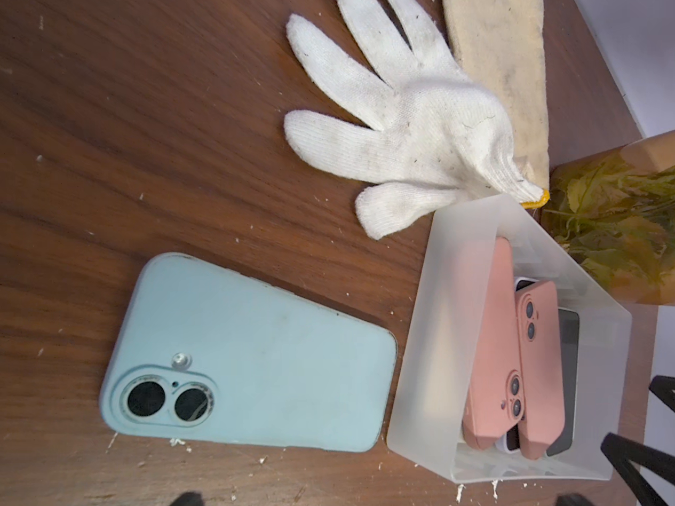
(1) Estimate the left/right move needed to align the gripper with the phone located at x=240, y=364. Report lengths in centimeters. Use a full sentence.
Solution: To be in line with the phone located at x=240, y=364, the fingertips should slide 7 cm to the left.
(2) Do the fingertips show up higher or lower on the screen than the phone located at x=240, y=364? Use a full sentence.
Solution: In the picture, the fingertips appear lower than the phone located at x=240, y=364.
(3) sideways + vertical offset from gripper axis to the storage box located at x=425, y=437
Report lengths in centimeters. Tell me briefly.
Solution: You'd move 3 cm to the right and 9 cm down.
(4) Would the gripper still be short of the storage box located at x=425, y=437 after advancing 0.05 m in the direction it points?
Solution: yes
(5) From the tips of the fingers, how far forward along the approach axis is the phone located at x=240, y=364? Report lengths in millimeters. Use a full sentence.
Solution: The phone located at x=240, y=364 lies ahead of the gripper tips, along the gripper axis, by 82 mm.
